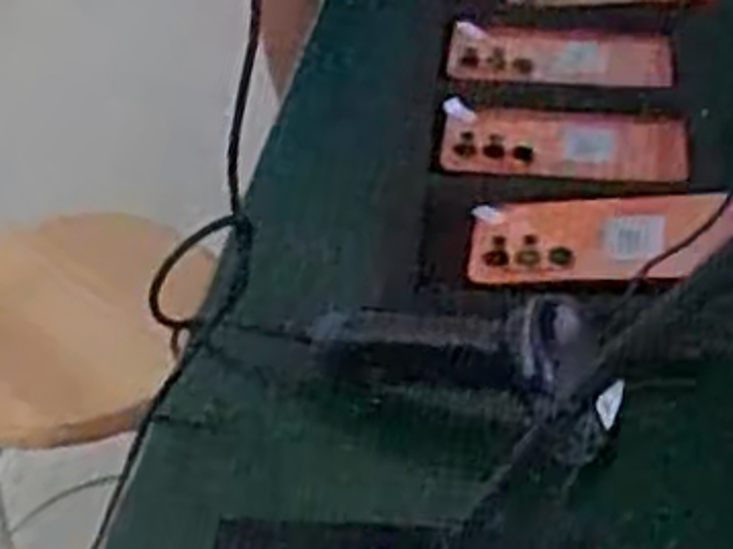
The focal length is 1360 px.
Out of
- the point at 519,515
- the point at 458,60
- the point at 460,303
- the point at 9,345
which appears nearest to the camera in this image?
the point at 519,515

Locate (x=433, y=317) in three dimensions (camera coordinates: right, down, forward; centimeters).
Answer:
(3.9, 2.5, 78.7)

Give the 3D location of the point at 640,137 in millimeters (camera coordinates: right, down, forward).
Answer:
(194, -97, 953)

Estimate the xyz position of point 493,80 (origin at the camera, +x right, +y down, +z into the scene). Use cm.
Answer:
(9.3, -14.2, 99.2)

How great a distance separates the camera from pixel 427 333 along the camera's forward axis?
77.7 cm

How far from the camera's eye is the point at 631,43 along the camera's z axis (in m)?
1.02

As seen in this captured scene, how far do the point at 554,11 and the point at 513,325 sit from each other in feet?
1.25

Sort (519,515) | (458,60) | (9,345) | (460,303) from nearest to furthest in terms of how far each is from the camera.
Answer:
(519,515), (460,303), (458,60), (9,345)

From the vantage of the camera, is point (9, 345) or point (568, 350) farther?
point (9, 345)

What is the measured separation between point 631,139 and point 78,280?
1.786ft

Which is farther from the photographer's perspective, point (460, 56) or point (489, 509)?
point (460, 56)

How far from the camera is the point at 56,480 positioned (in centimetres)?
150.9

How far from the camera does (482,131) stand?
3.092 feet

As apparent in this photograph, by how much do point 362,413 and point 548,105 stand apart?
319 mm

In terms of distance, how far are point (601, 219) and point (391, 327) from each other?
0.17m

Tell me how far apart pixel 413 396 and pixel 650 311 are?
140 millimetres

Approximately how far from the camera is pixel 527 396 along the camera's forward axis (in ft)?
2.44

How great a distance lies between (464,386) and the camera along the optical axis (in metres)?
0.76

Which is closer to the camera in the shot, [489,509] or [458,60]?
[489,509]

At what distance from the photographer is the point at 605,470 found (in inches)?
28.67

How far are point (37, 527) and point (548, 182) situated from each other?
32.83 inches

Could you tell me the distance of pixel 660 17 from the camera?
1046 mm

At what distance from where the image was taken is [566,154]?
92.7 cm
